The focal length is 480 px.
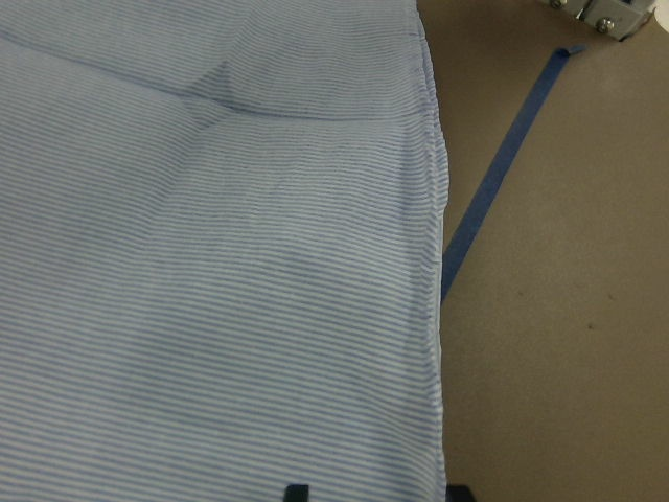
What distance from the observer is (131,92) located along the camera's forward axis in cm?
25.6

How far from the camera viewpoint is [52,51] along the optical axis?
261mm

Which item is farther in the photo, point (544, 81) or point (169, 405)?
point (544, 81)

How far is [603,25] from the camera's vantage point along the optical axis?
0.981ft

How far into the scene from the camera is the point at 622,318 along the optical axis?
0.241m

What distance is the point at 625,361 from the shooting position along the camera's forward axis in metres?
0.233

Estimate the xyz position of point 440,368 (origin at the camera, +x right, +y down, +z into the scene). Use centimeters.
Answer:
(4.8, 5.5, 22.2)

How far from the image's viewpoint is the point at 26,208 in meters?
0.223

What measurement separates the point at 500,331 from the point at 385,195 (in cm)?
8.6

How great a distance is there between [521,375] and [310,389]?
10.0 cm

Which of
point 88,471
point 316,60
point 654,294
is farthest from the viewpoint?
point 316,60

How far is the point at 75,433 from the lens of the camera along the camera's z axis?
7.26 inches

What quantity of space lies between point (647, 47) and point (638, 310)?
181 mm

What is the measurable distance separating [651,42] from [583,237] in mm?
159

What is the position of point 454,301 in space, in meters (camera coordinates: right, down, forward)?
(0.057, 0.025, 0.235)

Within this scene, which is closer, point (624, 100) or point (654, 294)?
point (654, 294)

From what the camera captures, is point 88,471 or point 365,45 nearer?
point 88,471

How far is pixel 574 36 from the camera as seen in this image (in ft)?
1.007

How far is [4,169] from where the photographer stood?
22.9 centimetres

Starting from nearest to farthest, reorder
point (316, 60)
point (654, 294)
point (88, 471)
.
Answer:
point (88, 471) < point (654, 294) < point (316, 60)

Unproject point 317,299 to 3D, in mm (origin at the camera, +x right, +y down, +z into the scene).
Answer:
(-8, 22, 213)

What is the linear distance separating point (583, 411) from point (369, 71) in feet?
0.679

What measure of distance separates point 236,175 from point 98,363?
0.104 metres
